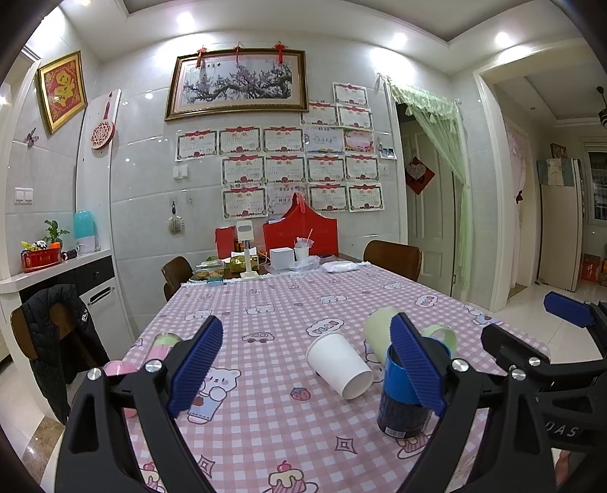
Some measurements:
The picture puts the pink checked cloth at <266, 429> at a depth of 23 cm.
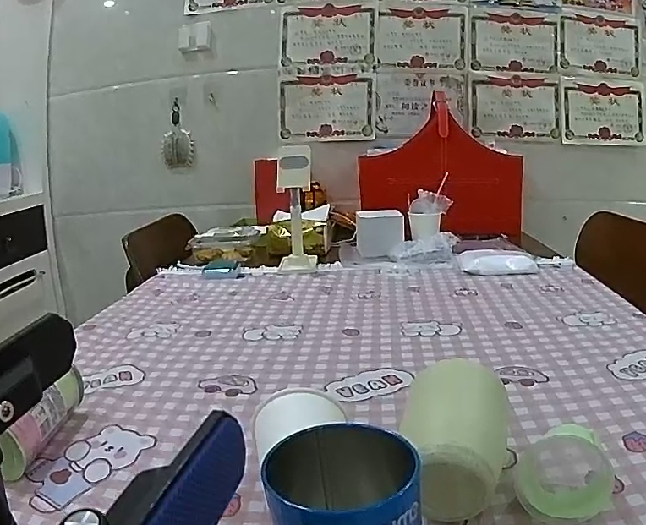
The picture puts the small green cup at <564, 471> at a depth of 31 cm.
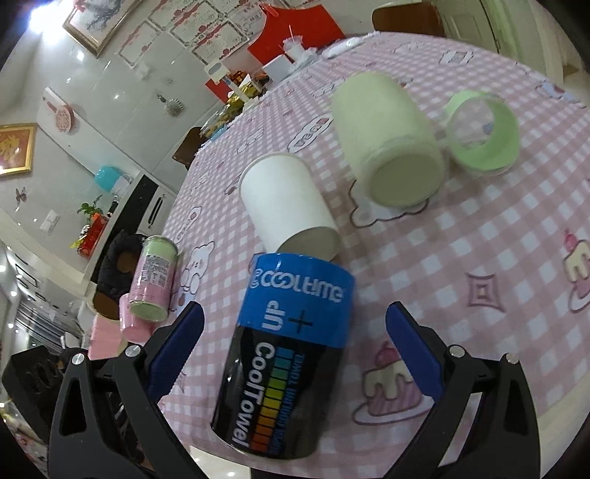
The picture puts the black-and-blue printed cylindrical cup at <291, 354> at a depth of 10 cm.
